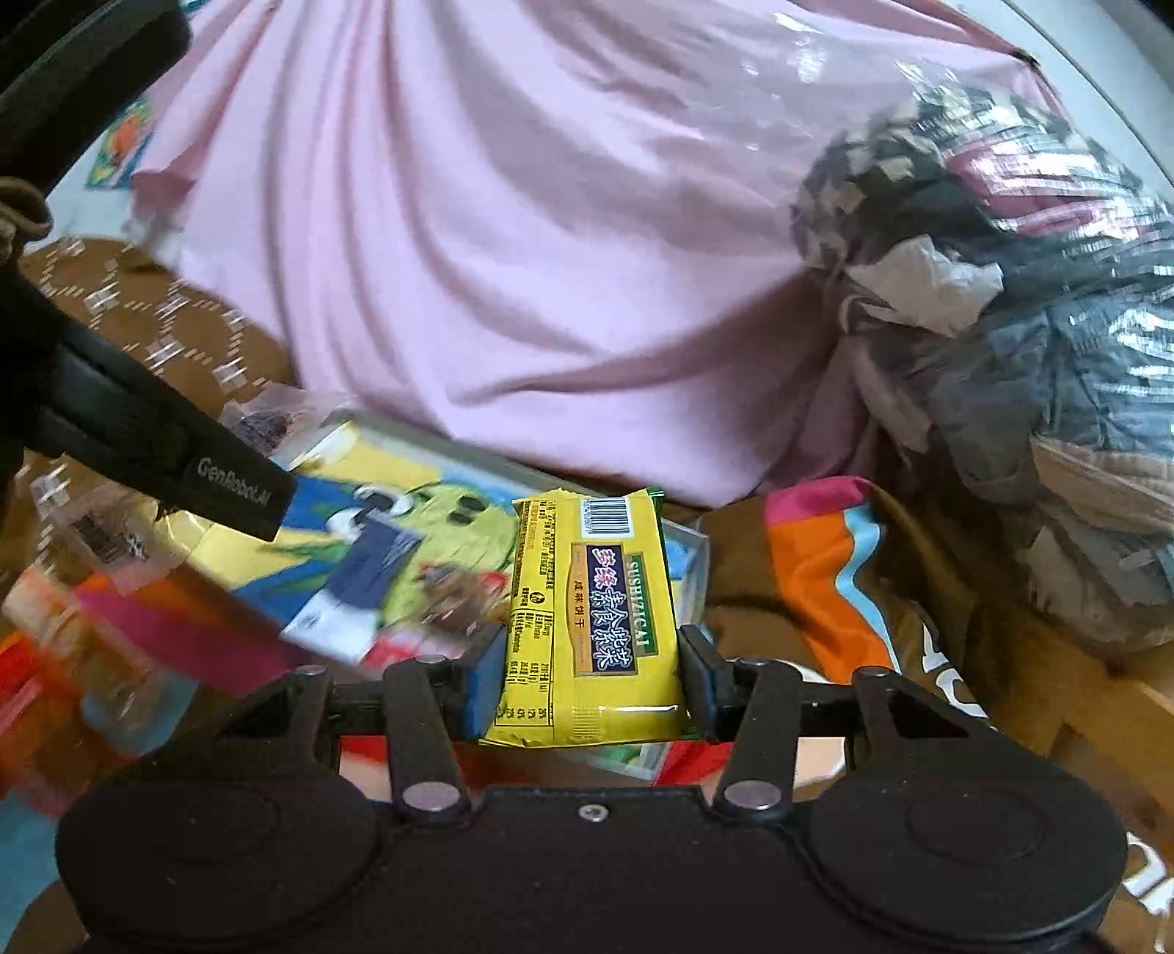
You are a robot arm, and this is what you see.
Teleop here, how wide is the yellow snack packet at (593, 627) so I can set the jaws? Probably around 4.5 centimetres.
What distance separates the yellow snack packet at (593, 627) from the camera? About 14.5 centimetres.
